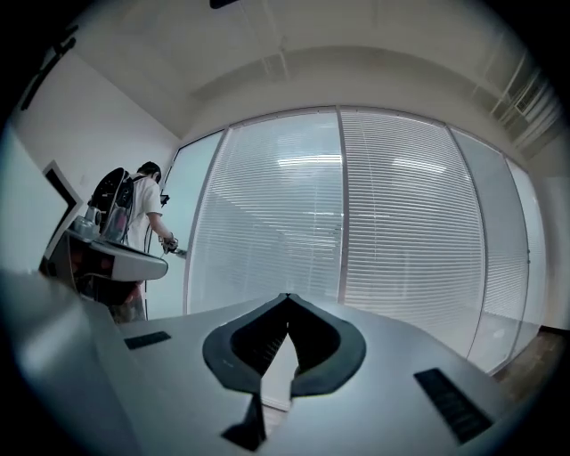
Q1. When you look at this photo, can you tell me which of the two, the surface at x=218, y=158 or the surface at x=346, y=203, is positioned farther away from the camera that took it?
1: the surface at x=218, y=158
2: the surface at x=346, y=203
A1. 1

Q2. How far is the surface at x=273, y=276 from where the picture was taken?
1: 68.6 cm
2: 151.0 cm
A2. 1

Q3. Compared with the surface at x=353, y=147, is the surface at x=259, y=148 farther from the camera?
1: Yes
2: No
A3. 1

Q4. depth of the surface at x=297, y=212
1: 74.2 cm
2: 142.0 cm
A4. 1

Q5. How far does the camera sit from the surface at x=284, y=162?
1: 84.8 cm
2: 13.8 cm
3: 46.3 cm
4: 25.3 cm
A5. 1

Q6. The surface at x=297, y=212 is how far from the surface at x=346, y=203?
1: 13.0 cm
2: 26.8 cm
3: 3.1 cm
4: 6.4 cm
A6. 2

